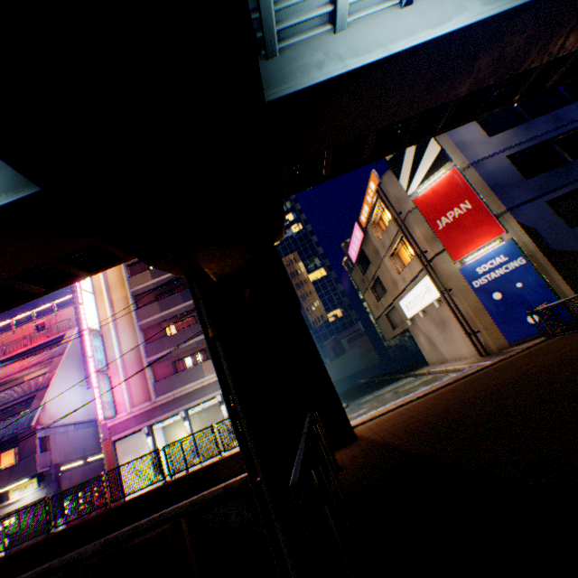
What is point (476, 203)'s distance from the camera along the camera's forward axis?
47.7ft

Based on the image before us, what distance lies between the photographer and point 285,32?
6.80m

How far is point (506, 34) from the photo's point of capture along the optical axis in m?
7.31

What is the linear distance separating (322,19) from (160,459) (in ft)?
49.3

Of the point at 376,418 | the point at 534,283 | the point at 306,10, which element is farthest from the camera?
the point at 534,283

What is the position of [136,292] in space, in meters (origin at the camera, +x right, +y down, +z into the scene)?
(-12.97, 0.27, 24.64)

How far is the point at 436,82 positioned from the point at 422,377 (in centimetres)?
1689

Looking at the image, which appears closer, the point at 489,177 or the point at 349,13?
the point at 349,13

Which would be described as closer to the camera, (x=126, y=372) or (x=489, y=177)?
(x=489, y=177)

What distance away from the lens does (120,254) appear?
1118 cm

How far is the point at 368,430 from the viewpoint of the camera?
901 centimetres

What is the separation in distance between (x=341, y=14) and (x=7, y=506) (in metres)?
33.2

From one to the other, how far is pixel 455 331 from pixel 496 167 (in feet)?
29.8

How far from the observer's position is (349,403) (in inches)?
888

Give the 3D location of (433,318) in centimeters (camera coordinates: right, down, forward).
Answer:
(956, 195, 1917)

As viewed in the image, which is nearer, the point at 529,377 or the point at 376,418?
the point at 529,377

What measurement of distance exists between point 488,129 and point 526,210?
5.74 m

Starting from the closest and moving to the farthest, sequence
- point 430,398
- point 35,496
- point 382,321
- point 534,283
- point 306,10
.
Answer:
1. point 306,10
2. point 430,398
3. point 534,283
4. point 35,496
5. point 382,321

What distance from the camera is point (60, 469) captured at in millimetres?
21484

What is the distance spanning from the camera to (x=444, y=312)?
17500mm

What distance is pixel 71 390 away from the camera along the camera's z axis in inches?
1008

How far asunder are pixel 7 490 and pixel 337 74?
106 feet

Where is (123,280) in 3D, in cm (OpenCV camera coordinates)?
(-1451, -75, 2530)
